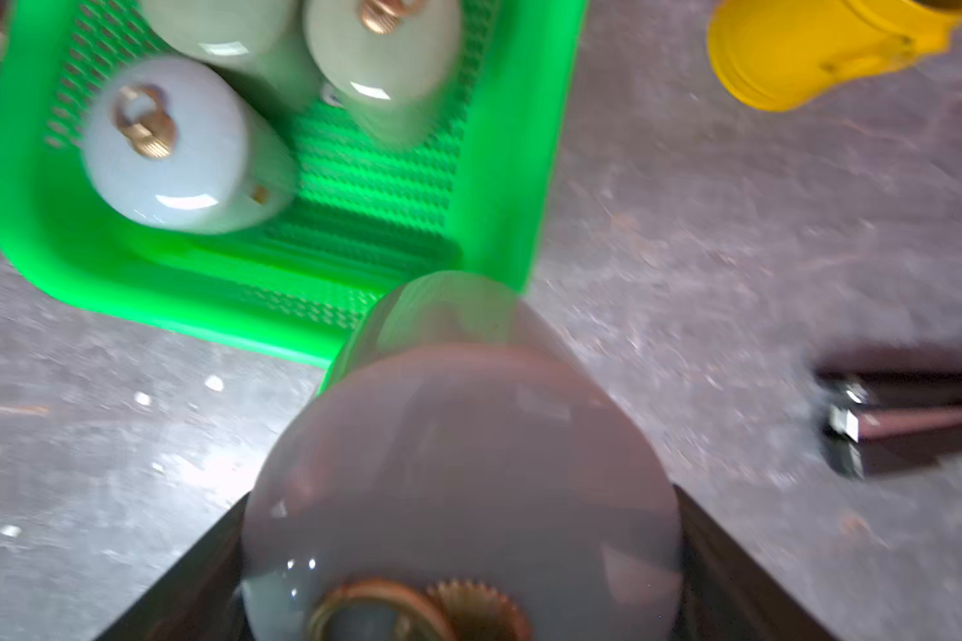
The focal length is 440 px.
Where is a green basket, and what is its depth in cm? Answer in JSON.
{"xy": [271, 289], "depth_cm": 25.2}
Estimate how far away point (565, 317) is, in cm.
31.0
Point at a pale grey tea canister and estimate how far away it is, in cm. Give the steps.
Location: (189, 162)
Edge pixels: (125, 216), (242, 100)
Size in the image = sqrt((242 - 125)^2 + (216 - 100)^2) = 165 px
Actual size: about 7.9 cm
Depth = focal length * actual size / size in the image = 440 * 7.9 / 165 = 21.1 cm
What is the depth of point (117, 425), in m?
0.298
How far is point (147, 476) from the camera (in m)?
0.297
